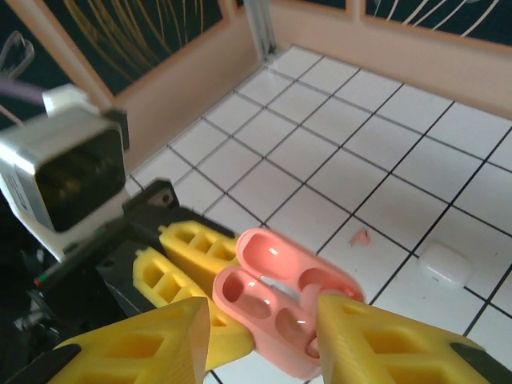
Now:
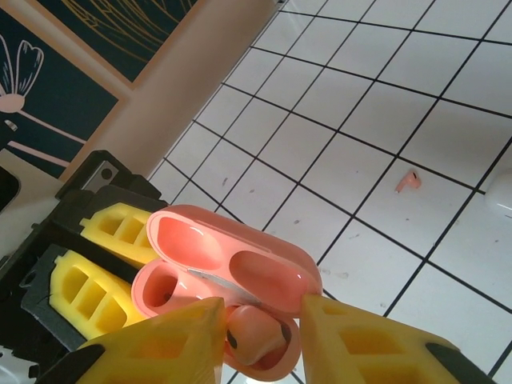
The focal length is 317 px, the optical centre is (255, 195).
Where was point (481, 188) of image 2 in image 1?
[415, 252]
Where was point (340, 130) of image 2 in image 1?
[306, 183]
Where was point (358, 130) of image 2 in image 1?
[322, 186]
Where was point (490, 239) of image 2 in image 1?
[419, 295]
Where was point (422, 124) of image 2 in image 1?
[375, 191]
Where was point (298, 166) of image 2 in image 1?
[265, 207]
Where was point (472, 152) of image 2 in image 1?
[411, 222]
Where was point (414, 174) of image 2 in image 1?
[365, 232]
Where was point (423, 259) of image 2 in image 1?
hidden
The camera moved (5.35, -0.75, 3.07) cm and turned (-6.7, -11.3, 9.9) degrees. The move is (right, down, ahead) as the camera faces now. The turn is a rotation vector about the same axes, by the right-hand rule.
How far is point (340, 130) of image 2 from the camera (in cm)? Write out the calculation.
Match in image 1: (306, 183)
Lens distortion: small
With the camera's turn undone = (306, 183) rotated by (6.7, 11.3, -9.9) degrees = (368, 129)
Disparity in x = 368 - 340 = 28 px
Pixels from centre = 368 - 255 = 113 px
Depth = (focal length · move right - pixels from centre · move ahead) / disparity = (317 · 5.35 - 113 · 3.07) / 28 = (1695.95 - 346.91) / 28 = 1349.04 / 28 = 48.2 cm
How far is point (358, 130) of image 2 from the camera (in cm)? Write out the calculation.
Match in image 1: (322, 186)
Lens distortion: small
With the camera's turn undone = (322, 186) rotated by (6.7, 11.3, -9.9) degrees = (386, 129)
Disparity in x = 386 - 358 = 28 px
Pixels from centre = 386 - 255 = 131 px
Depth = (focal length · move right - pixels from centre · move ahead) / disparity = (317 · 5.35 - 131 · 3.07) / 28 = (1695.95 - 402.17) / 28 = 1293.78 / 28 = 46.2 cm
